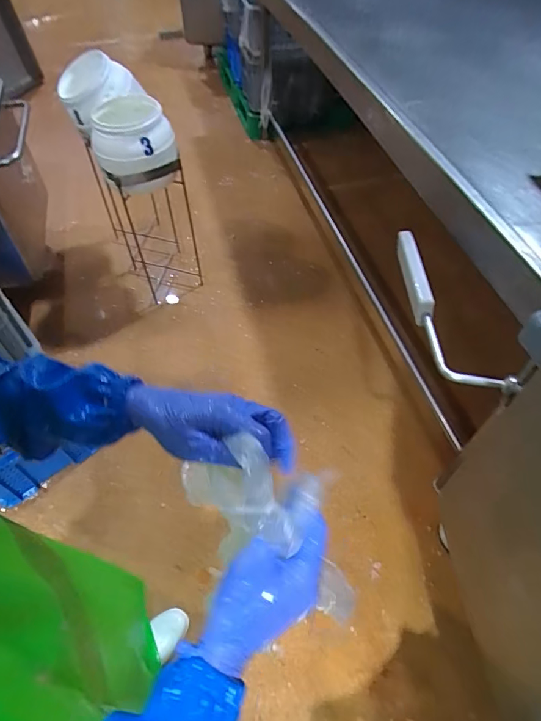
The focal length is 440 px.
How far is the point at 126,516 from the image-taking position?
1.401 m

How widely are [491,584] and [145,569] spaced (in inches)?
38.57

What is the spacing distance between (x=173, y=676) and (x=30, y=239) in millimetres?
1873

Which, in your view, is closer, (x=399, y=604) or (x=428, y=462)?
(x=399, y=604)

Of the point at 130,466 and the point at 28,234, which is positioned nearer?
the point at 130,466

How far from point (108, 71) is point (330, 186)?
1235 mm

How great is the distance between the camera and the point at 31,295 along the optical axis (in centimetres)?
200.2

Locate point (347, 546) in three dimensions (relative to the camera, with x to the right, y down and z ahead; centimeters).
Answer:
(23.3, 56.3, 134.0)

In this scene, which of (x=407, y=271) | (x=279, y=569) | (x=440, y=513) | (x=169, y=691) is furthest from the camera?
(x=440, y=513)

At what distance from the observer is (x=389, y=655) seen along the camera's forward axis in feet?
3.784

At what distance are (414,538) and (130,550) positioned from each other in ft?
2.836

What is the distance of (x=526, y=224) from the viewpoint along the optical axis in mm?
917

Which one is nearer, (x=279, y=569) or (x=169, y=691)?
(x=169, y=691)

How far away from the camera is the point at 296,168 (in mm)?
2340

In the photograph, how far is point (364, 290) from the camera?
1860 mm

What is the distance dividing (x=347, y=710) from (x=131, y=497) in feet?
2.737

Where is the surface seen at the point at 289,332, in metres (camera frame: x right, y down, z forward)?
(0.080, -0.117, 1.834)

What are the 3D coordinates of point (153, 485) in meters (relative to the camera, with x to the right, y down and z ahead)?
(-0.377, 0.404, 1.422)

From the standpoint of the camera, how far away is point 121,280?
2072 millimetres

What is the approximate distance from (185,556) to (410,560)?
666mm

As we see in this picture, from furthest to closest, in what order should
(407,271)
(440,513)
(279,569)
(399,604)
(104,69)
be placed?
(104,69) → (440,513) → (399,604) → (407,271) → (279,569)

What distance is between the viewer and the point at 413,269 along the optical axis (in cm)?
100.5

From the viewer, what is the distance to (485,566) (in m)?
1.235
